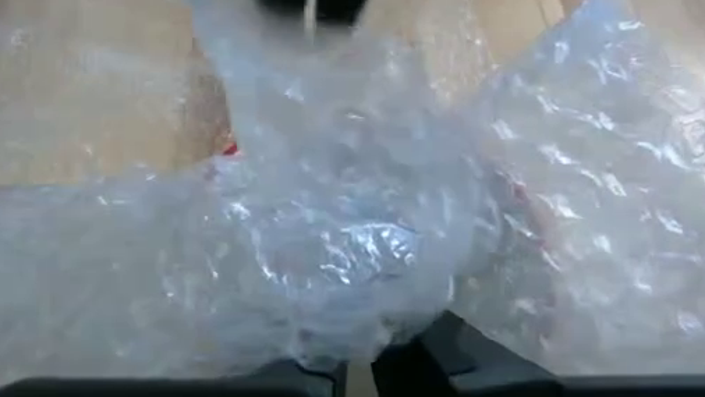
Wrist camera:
From the lens, the surface at <18, 160> is about seven inches away.
The distance between the camera and the surface at <21, 61> comes out to eight inches.
As far as I can tell, the surface at <521, 4> is ten inches from the camera.
In this image, the depth of the surface at <479, 48> is roughly nine inches.
Checking the surface at <590, 240> against the surface at <642, 100>, the one with less depth is the surface at <590, 240>.
The distance from the surface at <642, 100> to the surface at <521, 4> is three inches.
The estimated depth of the surface at <601, 335> from the camera is seven inches.
